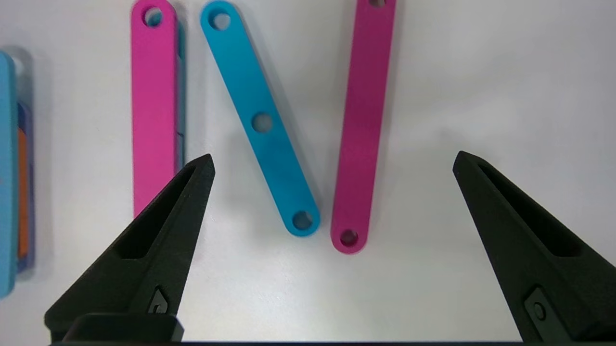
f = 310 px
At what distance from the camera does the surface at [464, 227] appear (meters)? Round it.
0.16 metres
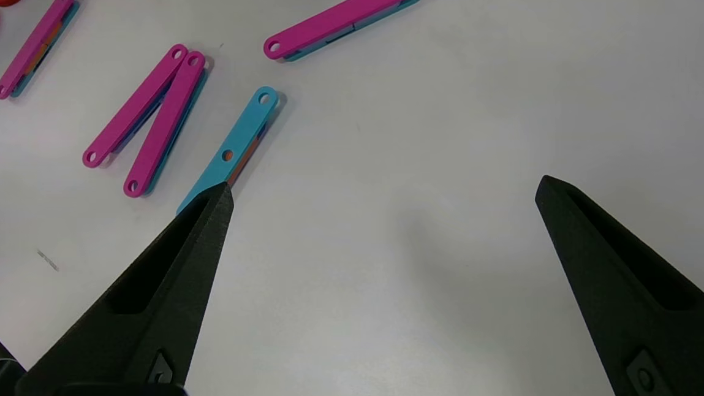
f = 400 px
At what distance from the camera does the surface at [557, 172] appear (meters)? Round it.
0.24 metres
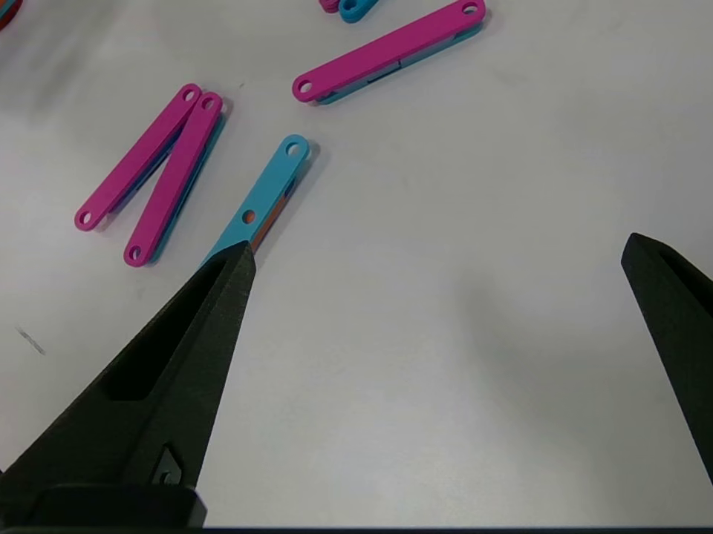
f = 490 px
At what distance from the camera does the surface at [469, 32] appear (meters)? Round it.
0.30 metres
